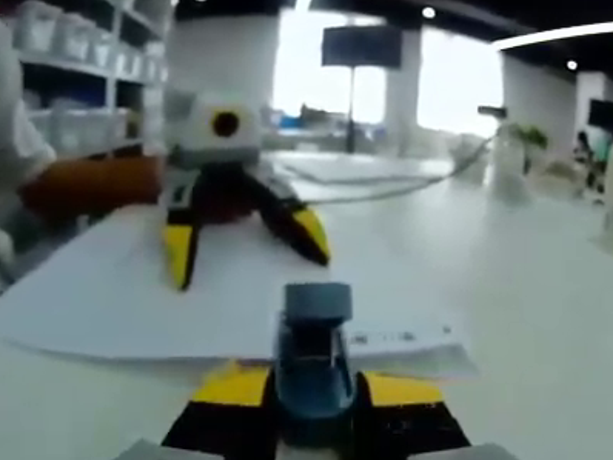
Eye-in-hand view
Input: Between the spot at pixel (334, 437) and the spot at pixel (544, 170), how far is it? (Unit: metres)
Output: 0.89 metres
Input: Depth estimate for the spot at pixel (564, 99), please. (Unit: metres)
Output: 4.18 metres
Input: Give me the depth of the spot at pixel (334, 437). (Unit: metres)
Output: 0.10 metres
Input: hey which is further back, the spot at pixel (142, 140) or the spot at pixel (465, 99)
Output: the spot at pixel (465, 99)
